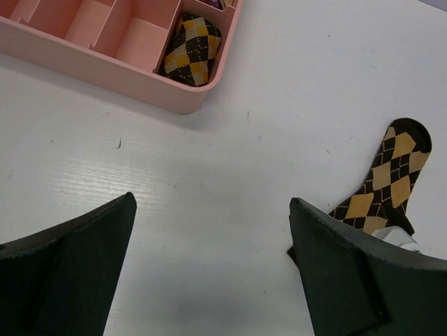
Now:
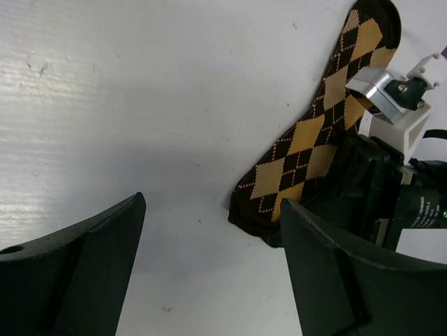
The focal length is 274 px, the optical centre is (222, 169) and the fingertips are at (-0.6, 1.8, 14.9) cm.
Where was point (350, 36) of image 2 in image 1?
[390, 142]
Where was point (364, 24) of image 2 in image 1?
[400, 135]
